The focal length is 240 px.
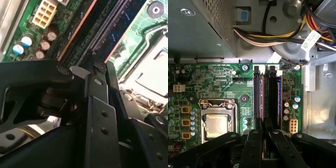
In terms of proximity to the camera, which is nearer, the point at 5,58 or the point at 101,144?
the point at 101,144

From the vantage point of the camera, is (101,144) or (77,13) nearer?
(101,144)

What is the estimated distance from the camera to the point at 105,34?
0.171 metres

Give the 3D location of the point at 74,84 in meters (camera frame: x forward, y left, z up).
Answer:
(0.115, 0.005, 0.000)

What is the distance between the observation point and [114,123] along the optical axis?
0.303 feet

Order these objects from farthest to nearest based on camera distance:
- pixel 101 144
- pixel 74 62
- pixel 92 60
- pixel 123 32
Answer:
pixel 74 62 > pixel 123 32 > pixel 92 60 > pixel 101 144

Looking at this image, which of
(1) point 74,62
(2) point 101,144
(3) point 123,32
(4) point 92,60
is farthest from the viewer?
(1) point 74,62

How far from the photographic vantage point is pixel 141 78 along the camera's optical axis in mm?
194

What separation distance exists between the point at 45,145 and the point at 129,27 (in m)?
0.114

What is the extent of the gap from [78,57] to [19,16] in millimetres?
55

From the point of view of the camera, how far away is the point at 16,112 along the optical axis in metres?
0.099

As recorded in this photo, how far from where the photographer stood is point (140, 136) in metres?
0.091

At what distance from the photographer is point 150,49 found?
18.0 cm

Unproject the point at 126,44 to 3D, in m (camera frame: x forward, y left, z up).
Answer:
(0.181, -0.033, 0.030)

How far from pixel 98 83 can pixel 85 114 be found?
0.032 m

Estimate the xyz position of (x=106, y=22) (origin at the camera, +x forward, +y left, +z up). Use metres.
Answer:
(0.166, -0.016, 0.043)

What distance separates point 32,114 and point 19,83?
0.073 ft

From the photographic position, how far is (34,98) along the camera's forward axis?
0.345 feet

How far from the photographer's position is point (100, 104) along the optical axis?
101 millimetres

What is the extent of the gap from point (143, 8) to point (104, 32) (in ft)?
0.106

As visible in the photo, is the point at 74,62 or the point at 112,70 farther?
the point at 74,62

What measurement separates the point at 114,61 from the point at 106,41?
0.022m

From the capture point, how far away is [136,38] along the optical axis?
17.8 cm
